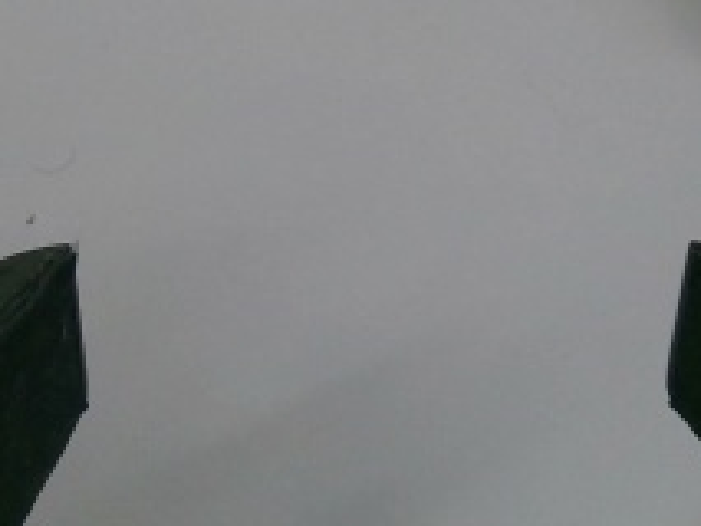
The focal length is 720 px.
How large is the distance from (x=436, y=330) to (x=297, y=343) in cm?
4.0

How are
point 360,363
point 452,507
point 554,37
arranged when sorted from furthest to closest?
1. point 554,37
2. point 360,363
3. point 452,507

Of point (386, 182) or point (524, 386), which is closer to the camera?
point (524, 386)

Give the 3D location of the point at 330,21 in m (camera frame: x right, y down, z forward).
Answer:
(-0.009, -0.105, 0.305)

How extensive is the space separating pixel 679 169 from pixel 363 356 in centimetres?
14.8

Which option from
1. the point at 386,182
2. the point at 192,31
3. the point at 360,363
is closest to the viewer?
the point at 360,363

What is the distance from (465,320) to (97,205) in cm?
11.9

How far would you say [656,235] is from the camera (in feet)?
0.80

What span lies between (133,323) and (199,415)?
3.4 cm

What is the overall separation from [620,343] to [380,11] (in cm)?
18.1

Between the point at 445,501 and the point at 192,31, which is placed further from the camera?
the point at 192,31

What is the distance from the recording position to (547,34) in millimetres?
317

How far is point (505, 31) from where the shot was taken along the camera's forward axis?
0.32m

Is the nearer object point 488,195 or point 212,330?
point 212,330

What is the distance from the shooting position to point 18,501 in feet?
0.25

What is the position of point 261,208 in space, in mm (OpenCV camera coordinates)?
(-29, -18, 230)

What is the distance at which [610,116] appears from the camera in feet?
0.93

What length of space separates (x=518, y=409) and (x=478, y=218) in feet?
0.23

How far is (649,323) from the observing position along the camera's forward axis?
21.8cm

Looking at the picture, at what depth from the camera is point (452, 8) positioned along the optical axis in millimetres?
322

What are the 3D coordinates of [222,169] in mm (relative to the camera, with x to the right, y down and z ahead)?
(-44, -32, 239)

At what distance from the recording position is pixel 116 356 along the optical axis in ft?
0.62

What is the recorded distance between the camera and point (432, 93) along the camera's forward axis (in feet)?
0.92
